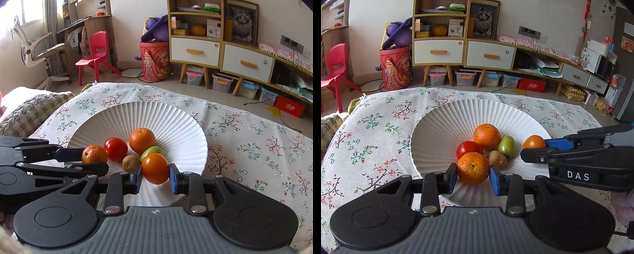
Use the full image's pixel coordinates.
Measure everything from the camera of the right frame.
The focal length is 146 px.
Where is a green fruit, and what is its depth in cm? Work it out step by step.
Position in the image: (506, 146)
Endpoints: (506, 135), (506, 157)
Apparent size = 157 - 135 = 22 px
Real size ≈ 3.3 cm
Distance from the camera = focal length · real size / apparent size = 146 · 3.3 / 22 = 21.9 cm
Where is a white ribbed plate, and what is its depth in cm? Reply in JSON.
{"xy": [442, 128], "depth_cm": 22.5}
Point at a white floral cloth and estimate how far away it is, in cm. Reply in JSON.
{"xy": [371, 124], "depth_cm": 23.3}
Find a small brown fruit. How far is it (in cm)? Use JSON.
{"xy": [497, 158], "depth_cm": 19.2}
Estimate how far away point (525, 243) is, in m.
0.039
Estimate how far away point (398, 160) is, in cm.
19.4
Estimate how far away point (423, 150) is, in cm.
17.8
